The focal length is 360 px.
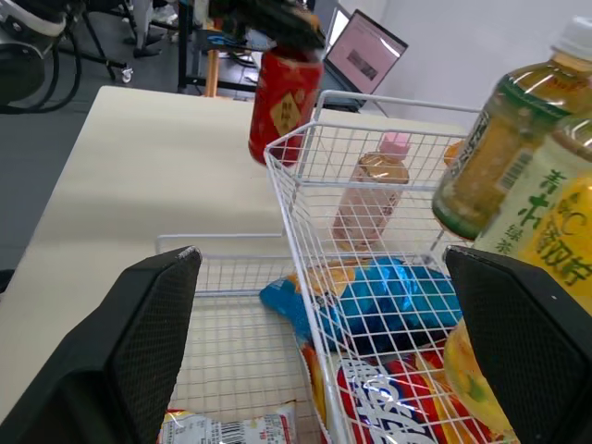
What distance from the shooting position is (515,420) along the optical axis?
7.3 cm

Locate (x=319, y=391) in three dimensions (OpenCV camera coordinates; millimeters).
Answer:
(16, 124, 266)

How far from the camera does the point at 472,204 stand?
0.258 m

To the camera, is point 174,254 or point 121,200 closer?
point 174,254

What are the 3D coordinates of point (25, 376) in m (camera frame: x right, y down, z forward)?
(-0.211, 0.119, 0.278)

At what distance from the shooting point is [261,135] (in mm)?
366

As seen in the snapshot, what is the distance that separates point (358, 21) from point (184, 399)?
1.256 m

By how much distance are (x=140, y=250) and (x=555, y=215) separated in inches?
14.63

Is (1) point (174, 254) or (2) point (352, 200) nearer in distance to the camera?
(1) point (174, 254)

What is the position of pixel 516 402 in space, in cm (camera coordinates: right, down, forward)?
(4.4, 3.6, 7.3)

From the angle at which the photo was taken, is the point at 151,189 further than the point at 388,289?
Yes

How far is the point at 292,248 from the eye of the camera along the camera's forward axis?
196 millimetres

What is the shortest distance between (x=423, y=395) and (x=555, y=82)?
0.689ft

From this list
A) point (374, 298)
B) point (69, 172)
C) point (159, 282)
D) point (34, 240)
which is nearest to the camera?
point (159, 282)

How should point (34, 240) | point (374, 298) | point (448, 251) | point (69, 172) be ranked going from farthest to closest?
point (69, 172) > point (34, 240) > point (374, 298) > point (448, 251)

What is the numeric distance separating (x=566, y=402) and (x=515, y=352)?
0.042ft

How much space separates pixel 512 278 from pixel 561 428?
0.027m

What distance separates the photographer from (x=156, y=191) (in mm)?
467

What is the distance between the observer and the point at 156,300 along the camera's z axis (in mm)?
71

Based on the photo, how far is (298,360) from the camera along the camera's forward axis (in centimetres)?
32.7

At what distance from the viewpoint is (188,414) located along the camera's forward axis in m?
0.250

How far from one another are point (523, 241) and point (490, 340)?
0.135 meters

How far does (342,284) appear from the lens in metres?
0.284
